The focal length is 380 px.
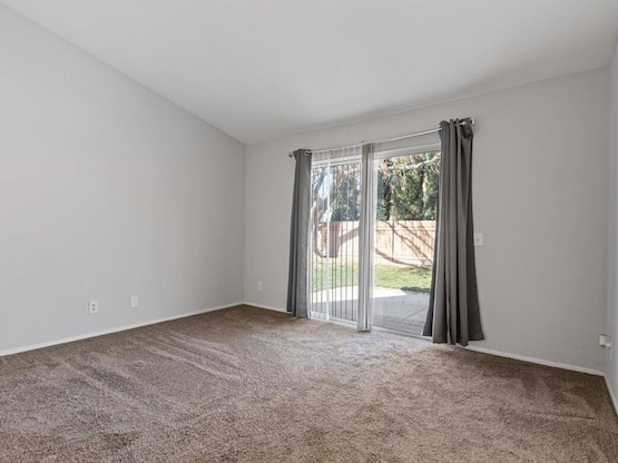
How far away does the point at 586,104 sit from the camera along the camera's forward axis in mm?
2930

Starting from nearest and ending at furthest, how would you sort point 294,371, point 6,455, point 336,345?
point 6,455
point 294,371
point 336,345

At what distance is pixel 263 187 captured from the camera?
520 centimetres

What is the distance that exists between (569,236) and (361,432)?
2.24 m

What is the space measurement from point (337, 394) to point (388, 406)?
0.35m

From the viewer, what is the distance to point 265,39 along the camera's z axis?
3.13 meters

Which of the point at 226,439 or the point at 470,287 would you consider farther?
the point at 470,287

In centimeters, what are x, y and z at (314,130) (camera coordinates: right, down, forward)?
(7, -124, 469)

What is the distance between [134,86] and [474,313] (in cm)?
417

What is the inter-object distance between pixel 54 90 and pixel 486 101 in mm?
3958

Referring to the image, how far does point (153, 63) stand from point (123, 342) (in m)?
2.73

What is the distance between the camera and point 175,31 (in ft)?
10.6

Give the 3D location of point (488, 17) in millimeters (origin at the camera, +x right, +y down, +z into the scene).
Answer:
(1190, -1423, 2538)

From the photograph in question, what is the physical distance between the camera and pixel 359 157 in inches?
168

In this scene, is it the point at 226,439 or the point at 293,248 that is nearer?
the point at 226,439

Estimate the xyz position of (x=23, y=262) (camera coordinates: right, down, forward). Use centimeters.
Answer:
(-252, 27, 337)

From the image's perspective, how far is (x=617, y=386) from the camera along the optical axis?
234 cm

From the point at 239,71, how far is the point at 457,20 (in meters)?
1.96

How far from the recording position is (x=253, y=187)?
5330 millimetres

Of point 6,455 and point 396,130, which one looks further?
point 396,130

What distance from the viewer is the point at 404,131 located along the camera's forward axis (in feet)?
12.8

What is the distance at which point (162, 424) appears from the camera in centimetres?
216

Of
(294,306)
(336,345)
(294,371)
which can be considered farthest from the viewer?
(294,306)
